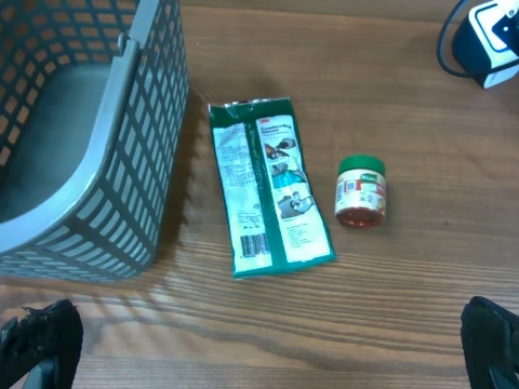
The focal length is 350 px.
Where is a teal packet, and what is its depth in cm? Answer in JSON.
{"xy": [277, 227], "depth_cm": 48.4}
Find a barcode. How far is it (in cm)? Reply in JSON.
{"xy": [253, 242], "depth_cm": 47.2}
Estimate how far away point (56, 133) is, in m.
0.545
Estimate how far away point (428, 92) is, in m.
0.624
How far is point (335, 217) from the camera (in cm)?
51.0
